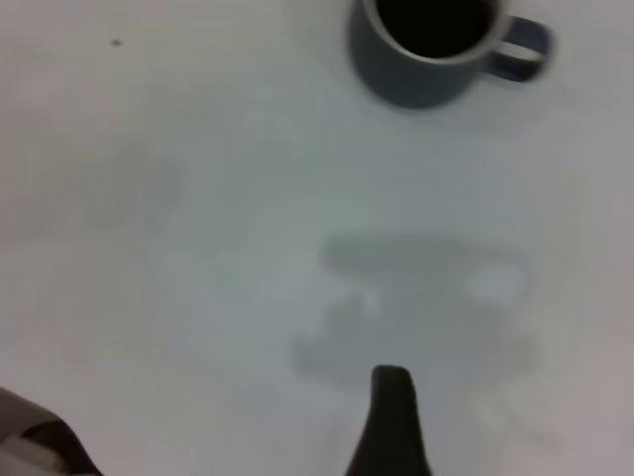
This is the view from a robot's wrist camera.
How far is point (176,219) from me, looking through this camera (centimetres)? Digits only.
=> 41.1
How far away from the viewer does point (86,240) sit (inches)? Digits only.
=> 16.1
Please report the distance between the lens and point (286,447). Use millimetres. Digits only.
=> 404
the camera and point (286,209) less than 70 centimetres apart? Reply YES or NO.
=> YES
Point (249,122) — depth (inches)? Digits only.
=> 16.4
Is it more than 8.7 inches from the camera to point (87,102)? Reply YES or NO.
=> YES
